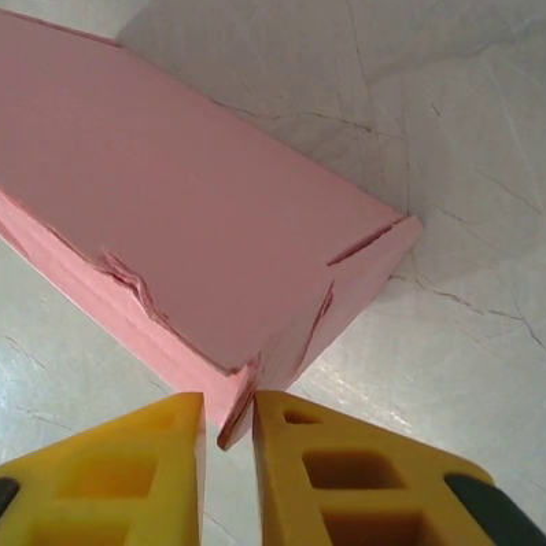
**Question:** In the end effector frame, what up/down move lines me up with the box located at column 102, row 161? Give it in centimeters. Digits only. Positive means up.
**Answer:** 3.7

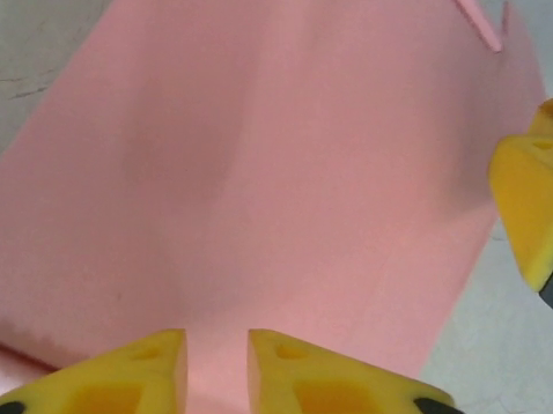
**Question:** In the end effector frame, what up/down move lines me up with the sheet located at column 230, row 157? Give it in centimeters. Digits only. Use signs: + is up.
**Answer:** 2.9

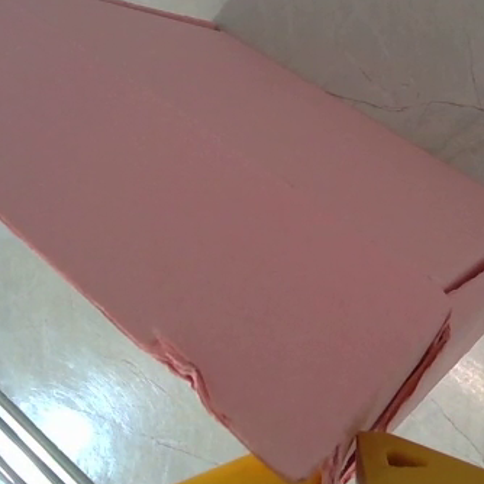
**Question:** In the end effector frame, what up/down move lines me up with the box located at column 206, row 234? Give it in centimeters. Digits only. Positive means up.
**Answer:** 3.5

